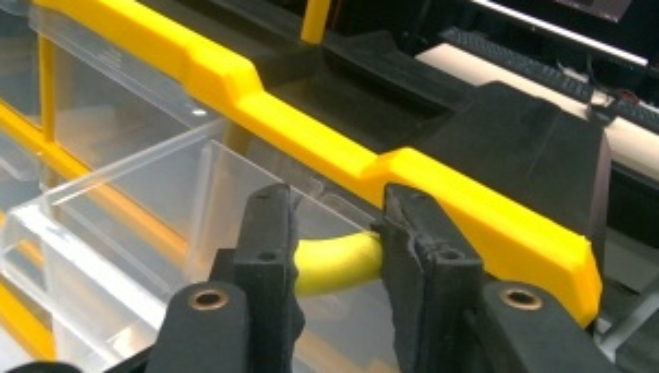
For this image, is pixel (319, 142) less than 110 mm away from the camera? Nope.
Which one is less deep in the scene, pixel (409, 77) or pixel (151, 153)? pixel (151, 153)
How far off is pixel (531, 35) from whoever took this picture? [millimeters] 1426
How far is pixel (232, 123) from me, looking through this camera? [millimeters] 176
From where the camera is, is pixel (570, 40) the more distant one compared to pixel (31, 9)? Yep.
